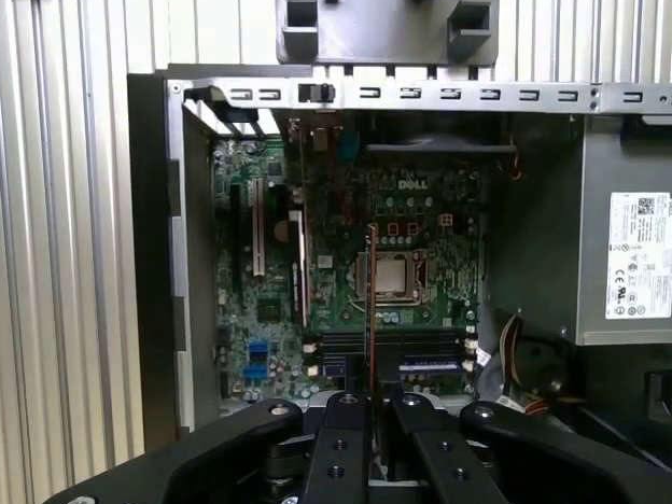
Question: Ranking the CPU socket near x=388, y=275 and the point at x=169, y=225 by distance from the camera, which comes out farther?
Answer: the CPU socket near x=388, y=275

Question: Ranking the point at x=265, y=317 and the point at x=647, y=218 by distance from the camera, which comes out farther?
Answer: the point at x=265, y=317

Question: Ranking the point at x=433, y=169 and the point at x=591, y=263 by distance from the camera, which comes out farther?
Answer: the point at x=433, y=169

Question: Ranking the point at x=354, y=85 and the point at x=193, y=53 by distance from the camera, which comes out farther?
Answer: the point at x=193, y=53

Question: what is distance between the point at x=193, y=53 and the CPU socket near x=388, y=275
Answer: 0.269 m

